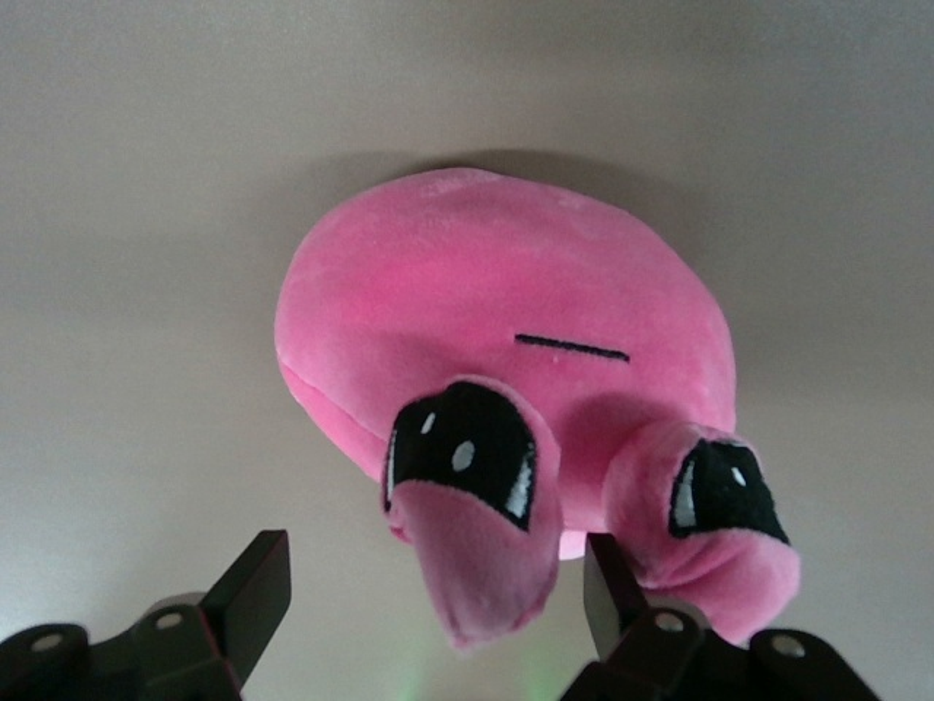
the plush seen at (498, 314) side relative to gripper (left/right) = Right
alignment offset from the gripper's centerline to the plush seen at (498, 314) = 1.8 cm right; 7.4 cm up
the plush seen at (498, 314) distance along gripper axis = 1.0 cm
